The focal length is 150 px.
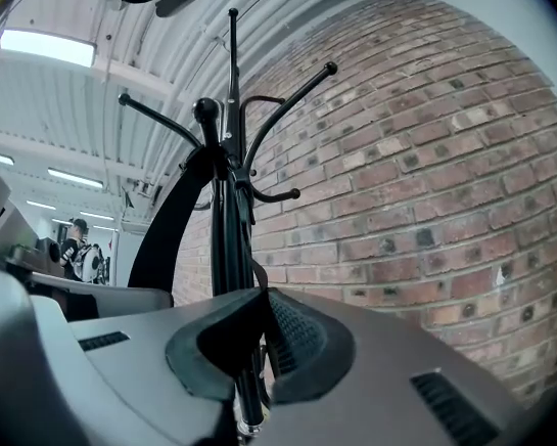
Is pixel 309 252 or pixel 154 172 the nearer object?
pixel 309 252

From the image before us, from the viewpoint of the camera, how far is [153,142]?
1254mm

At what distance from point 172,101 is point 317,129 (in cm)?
128.7

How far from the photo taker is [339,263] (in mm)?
386

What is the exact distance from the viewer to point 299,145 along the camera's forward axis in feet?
1.675

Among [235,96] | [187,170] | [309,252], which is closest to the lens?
[187,170]

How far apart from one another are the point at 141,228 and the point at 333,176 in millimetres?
3202

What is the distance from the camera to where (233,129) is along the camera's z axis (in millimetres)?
202

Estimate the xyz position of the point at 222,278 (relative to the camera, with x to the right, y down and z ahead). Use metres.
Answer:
(-0.061, 0.063, 0.161)

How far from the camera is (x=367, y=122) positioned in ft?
1.194

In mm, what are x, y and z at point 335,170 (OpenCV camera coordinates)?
(167, -149, 419)

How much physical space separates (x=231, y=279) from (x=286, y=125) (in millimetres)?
623

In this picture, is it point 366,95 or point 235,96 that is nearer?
point 235,96

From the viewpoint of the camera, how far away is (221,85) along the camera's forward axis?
0.884m

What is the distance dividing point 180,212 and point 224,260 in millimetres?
71

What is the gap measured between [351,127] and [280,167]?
0.912ft

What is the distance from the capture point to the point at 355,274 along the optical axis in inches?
14.09

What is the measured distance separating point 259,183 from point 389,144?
478mm

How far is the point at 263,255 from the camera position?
559 millimetres

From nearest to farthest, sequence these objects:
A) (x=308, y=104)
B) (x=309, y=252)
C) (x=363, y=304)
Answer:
(x=363, y=304) < (x=309, y=252) < (x=308, y=104)

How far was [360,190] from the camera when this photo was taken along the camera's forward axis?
37.3 cm

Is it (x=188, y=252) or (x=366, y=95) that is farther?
(x=188, y=252)

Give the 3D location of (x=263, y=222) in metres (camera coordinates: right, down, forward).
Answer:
(-0.057, -0.001, 0.578)
